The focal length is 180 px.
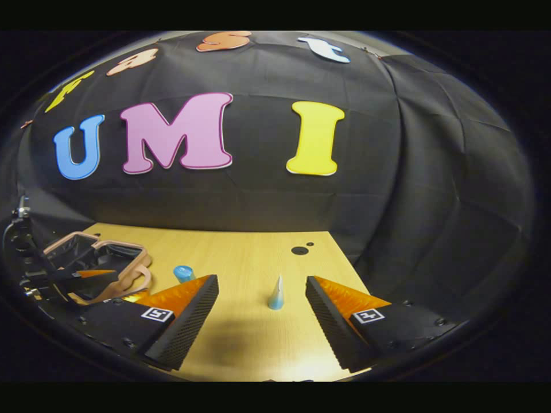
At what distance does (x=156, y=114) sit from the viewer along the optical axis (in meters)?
0.33

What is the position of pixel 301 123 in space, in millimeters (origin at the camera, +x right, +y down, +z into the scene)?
(77, -265, 428)

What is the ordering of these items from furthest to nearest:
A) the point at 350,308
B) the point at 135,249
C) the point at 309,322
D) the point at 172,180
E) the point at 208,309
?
the point at 172,180 → the point at 135,249 → the point at 309,322 → the point at 208,309 → the point at 350,308

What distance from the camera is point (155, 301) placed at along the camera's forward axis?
0.237 ft

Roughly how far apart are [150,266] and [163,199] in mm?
260

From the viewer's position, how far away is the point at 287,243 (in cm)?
57.1

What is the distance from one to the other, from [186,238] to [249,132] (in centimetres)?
45.4

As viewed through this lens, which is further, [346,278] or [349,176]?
[349,176]

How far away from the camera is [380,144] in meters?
0.48

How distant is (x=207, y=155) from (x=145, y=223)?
42.1cm

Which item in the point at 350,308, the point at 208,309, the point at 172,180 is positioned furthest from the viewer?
the point at 172,180

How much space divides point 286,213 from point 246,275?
28.2cm

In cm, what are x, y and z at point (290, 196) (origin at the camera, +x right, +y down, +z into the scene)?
(4.9, -3.7, 56.2)

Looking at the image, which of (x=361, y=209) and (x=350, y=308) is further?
(x=361, y=209)

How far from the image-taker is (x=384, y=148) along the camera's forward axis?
48.9 cm

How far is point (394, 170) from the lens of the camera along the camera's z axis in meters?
0.54

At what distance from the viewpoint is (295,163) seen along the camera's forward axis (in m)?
0.50

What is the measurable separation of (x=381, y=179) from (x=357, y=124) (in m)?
0.26

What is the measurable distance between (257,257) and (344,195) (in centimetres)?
37.8

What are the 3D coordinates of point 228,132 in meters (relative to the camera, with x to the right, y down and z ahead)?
(-0.120, -0.230, 0.418)

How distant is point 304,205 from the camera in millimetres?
589

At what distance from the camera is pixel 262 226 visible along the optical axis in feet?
2.04

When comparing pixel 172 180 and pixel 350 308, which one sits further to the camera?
pixel 172 180
